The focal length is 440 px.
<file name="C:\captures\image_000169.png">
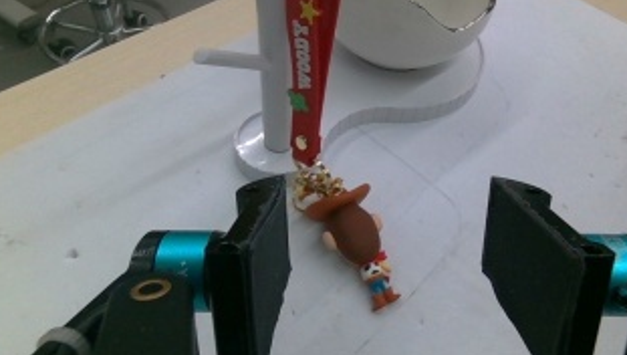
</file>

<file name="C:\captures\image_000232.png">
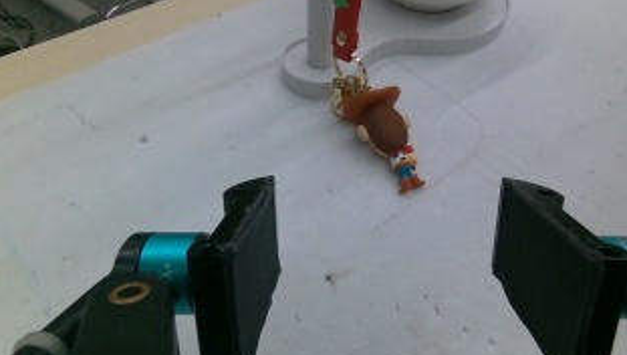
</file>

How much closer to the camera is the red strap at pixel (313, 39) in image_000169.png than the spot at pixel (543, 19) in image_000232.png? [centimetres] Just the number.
20.5
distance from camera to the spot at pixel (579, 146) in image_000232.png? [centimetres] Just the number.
29.6
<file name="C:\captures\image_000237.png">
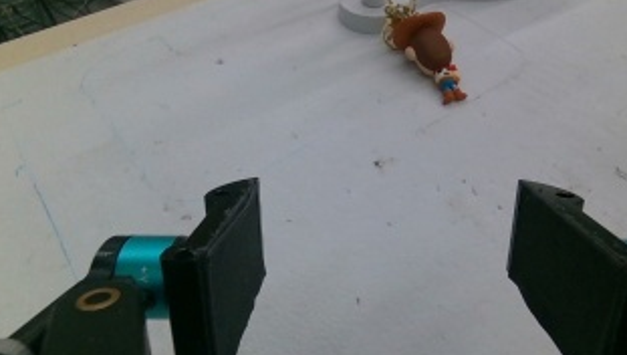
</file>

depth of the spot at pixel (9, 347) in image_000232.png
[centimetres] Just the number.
20.9
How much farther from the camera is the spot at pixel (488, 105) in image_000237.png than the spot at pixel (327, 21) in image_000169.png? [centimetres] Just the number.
10.1
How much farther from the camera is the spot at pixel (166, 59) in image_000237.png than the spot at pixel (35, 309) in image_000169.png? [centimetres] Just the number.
11.2
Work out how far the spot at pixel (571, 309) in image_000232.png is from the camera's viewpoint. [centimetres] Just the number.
7.3
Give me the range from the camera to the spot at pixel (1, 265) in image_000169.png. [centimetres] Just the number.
24.4
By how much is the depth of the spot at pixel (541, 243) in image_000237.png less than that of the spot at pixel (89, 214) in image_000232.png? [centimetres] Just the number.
16.6
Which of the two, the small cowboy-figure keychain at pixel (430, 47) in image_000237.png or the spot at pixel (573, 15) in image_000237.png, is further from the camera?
spot at pixel (573, 15) in image_000237.png
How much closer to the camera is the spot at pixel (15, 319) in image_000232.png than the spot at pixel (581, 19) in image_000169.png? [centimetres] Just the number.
21.0
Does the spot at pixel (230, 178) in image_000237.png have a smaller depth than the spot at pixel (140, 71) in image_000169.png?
yes
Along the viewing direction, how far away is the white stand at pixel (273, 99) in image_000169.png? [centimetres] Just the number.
25.1
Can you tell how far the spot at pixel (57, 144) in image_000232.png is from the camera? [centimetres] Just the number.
28.8
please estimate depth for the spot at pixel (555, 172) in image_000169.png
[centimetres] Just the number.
30.5
